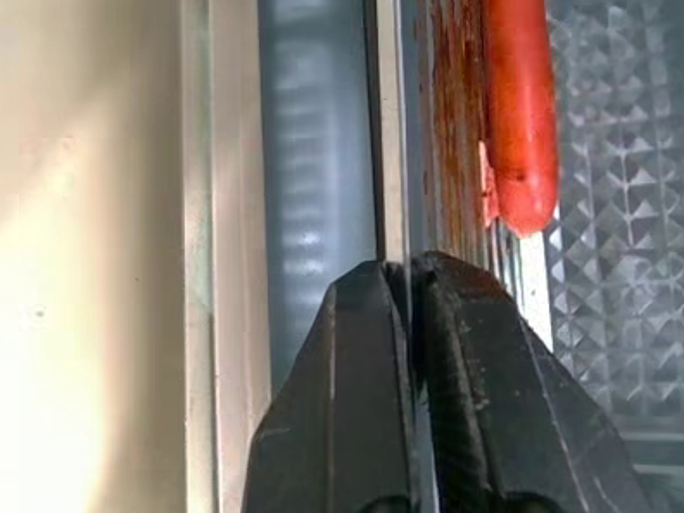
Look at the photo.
Estimate the camera's range to the surface at column 550, row 384.

0.068 m.

ok so the surface at column 422, row 301 and the surface at column 21, row 7, which one is further away from the camera in this shot

The surface at column 21, row 7.

Which is the more faraway one, the surface at column 465, row 403 or the surface at column 61, row 353?

The surface at column 61, row 353.

The surface at column 377, row 313: less than 0.04 m from camera? (yes/no)

No.

Depth of the surface at column 456, row 330 from the viewer?

0.073 m.

Tell me how far it is between the surface at column 550, row 384 and the surface at column 21, row 7.

0.172 m.

